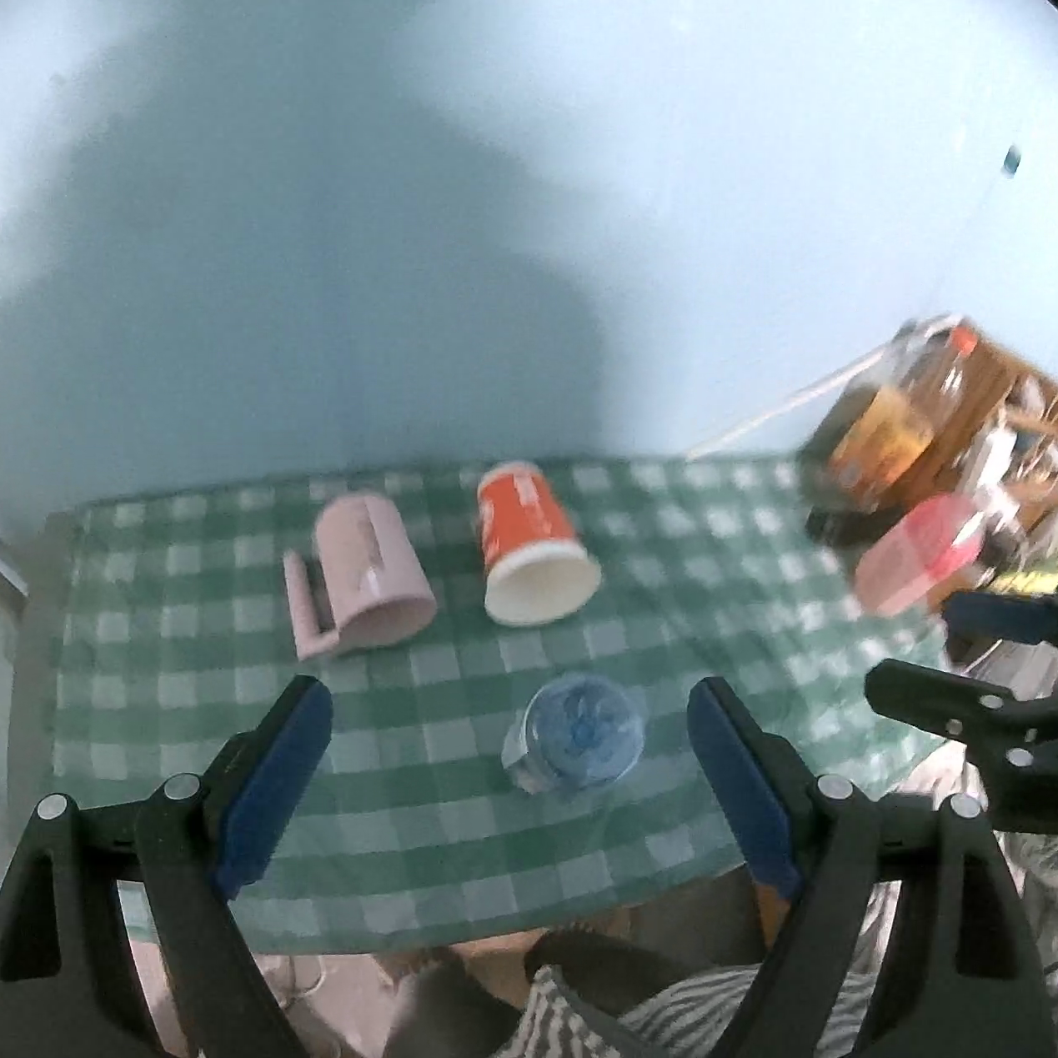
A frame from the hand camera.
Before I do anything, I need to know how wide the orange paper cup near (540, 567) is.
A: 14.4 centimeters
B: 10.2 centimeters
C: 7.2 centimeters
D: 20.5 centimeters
C

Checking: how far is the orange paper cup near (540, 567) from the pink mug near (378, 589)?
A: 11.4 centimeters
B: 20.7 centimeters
A

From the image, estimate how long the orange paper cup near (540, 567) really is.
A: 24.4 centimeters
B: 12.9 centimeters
B

